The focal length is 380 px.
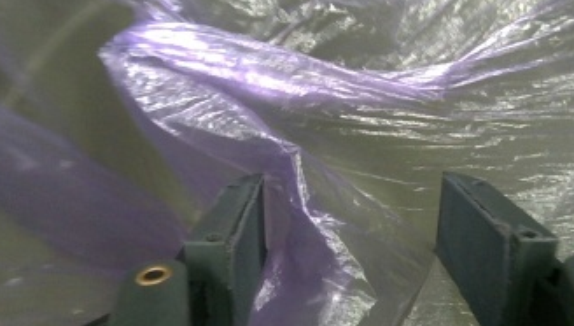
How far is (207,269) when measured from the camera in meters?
0.071

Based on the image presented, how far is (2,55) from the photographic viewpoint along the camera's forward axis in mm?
175

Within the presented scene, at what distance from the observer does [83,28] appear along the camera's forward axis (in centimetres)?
18.5

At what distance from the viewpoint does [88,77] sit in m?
0.183

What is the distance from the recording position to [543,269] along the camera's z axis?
6.6 centimetres
